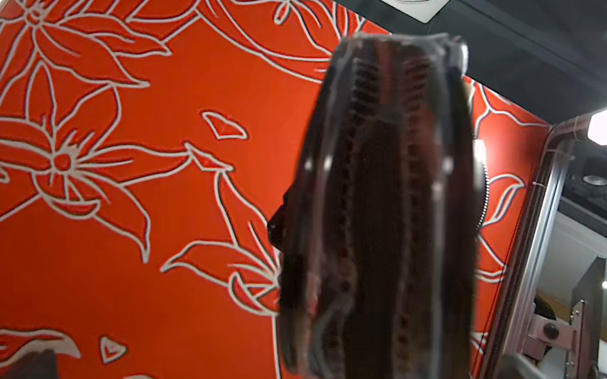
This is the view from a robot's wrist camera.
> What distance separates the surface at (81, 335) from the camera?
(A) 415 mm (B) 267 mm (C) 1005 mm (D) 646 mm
(D) 646 mm
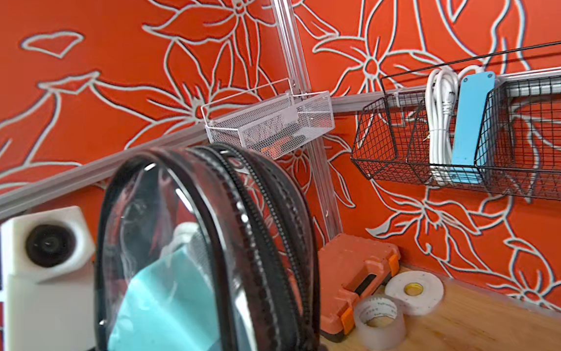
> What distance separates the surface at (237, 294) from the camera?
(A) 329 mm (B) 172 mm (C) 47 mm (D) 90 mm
(D) 90 mm
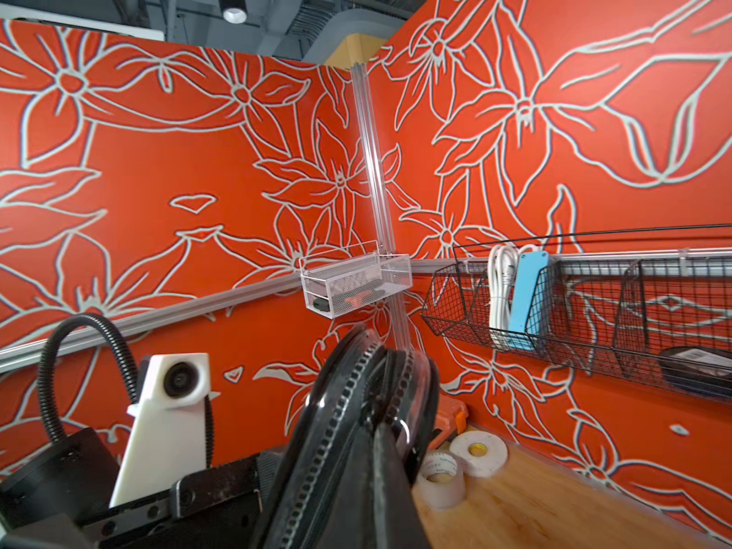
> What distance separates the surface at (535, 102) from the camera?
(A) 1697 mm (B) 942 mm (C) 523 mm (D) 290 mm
(C) 523 mm
